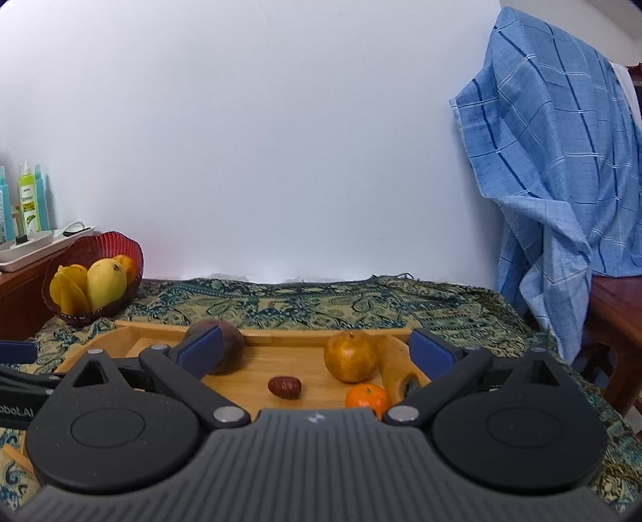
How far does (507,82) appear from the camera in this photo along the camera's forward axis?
0.450 meters

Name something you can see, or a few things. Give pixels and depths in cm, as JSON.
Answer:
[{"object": "yellow-brown fruit", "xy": [351, 357], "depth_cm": 25.7}, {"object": "date", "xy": [285, 387], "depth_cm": 24.8}, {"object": "blue checked cloth", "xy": [562, 180], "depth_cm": 38.6}, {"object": "orange", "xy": [366, 399], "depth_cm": 21.5}]

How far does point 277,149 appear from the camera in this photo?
57.1 cm

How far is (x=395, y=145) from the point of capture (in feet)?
1.863

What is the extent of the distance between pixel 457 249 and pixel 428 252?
7.2 centimetres

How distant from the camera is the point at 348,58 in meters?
0.512

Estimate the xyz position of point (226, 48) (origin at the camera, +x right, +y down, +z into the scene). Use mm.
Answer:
(-193, -441, 501)

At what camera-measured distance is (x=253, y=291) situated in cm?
52.5

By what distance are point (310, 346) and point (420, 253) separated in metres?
0.399

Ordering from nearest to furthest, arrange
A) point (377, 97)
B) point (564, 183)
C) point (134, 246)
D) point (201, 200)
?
point (564, 183), point (134, 246), point (377, 97), point (201, 200)

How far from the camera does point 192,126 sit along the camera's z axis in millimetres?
553

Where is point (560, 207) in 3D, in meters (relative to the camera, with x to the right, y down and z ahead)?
(0.411, -0.083, 0.379)

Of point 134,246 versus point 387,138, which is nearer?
point 134,246

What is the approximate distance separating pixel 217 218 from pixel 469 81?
633mm

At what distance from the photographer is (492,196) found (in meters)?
0.492

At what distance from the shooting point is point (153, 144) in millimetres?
561

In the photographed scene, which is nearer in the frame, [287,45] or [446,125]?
[287,45]

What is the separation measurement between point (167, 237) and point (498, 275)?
75.9 cm
